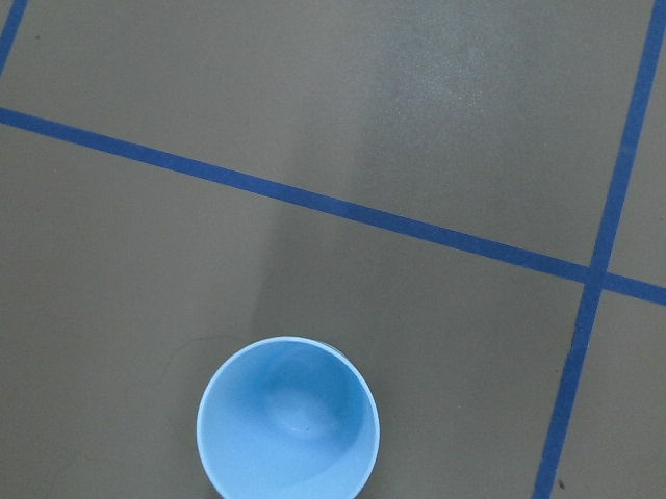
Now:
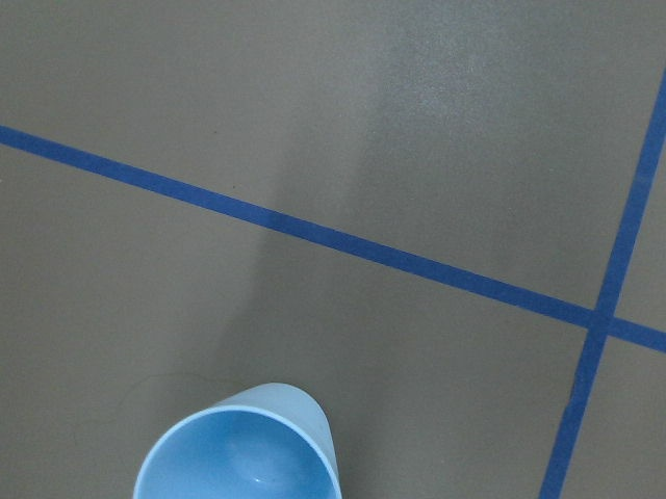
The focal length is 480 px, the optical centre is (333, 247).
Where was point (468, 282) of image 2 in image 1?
[476, 245]
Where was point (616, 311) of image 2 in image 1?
[609, 267]
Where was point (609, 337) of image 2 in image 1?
[604, 290]
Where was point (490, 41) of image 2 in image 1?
[487, 34]
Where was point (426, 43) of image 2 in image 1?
[430, 37]
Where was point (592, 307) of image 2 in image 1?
[587, 264]
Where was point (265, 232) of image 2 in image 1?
[293, 207]
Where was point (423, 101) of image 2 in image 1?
[429, 88]
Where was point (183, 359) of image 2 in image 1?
[223, 323]
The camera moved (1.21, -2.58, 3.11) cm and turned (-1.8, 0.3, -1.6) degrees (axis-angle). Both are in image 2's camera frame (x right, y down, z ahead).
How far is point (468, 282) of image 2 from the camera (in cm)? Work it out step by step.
In image 1: (476, 245)
Lens distortion: small
With the camera's turn undone = (476, 245) rotated by (1.8, -0.3, 1.6) degrees = (474, 234)
Disparity in y = 234 − 282 = -48 px
Pixels from centre = 234 − 247 = -13 px
Depth = (focal length × move down − pixels from centre × move ahead) ÷ disparity = (480 × (-2.58) − (-13) × 3.11) ÷ (-48) = (-1238.4 − (-40.43)) ÷ (-48) = -1197.97 ÷ (-48) = 25.0 cm
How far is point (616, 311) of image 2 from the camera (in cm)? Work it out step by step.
In image 1: (609, 267)
Lens distortion: small
With the camera's turn undone = (609, 267) rotated by (1.8, -0.3, 1.6) degrees = (605, 260)
Disparity in y = 260 − 311 = -51 px
Pixels from centre = 260 − 247 = 13 px
Depth = (focal length × move down − pixels from centre × move ahead) ÷ disparity = (480 × (-2.58) − 13 × 3.11) ÷ (-51) = (-1238.4 − 40.43) ÷ (-51) = -1278.83 ÷ (-51) = 25.1 cm
